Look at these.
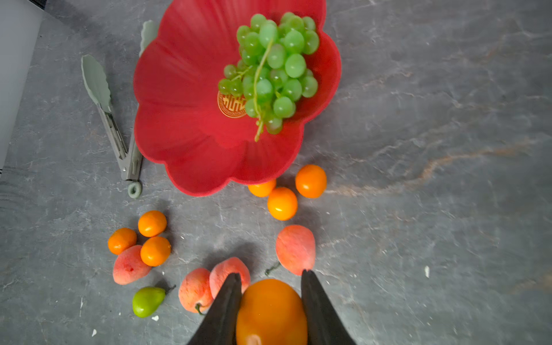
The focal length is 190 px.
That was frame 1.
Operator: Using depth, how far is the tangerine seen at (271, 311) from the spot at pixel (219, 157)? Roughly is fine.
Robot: about 19 cm
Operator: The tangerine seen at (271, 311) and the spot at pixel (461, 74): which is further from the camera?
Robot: the spot at pixel (461, 74)
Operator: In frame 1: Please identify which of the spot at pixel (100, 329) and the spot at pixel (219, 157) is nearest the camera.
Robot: the spot at pixel (219, 157)
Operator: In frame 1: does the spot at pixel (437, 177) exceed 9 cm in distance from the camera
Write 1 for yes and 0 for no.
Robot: 1
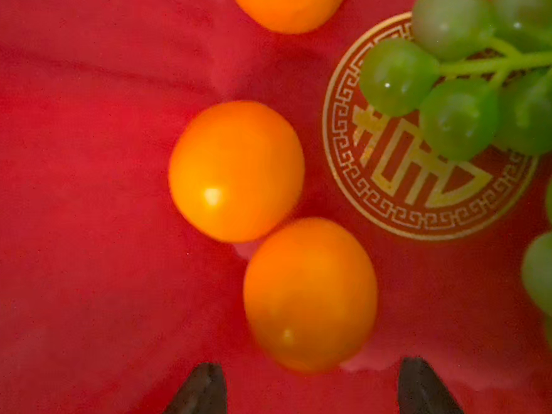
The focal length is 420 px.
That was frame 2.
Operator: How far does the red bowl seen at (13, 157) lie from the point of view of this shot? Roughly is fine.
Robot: about 10 cm
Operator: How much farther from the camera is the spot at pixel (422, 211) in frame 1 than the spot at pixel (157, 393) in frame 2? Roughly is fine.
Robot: 8 cm
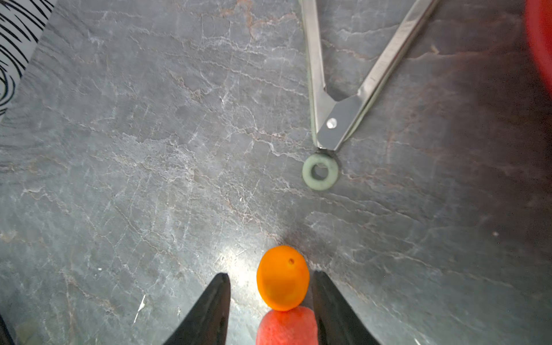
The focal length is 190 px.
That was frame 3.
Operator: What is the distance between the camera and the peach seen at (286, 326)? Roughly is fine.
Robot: about 11 cm
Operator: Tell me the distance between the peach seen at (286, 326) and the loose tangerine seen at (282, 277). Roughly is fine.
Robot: about 2 cm
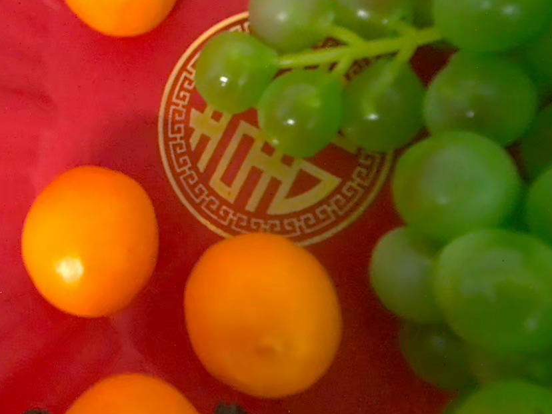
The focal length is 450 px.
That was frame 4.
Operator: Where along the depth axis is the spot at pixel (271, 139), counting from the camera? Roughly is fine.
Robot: about 11 cm
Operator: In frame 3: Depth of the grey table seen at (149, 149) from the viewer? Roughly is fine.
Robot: about 18 cm
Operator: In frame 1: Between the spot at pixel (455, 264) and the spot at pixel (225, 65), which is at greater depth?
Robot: the spot at pixel (225, 65)
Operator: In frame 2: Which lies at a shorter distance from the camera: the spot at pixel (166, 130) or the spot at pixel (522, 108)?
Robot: the spot at pixel (522, 108)
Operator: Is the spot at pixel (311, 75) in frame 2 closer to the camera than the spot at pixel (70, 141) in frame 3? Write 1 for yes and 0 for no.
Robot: 1
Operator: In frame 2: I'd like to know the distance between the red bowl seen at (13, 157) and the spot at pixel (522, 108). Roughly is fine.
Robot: about 12 cm
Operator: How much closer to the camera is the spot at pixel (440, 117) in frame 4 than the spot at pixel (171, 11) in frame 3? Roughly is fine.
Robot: 9 cm
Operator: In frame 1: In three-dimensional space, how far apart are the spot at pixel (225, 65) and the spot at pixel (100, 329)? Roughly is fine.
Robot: about 40 cm
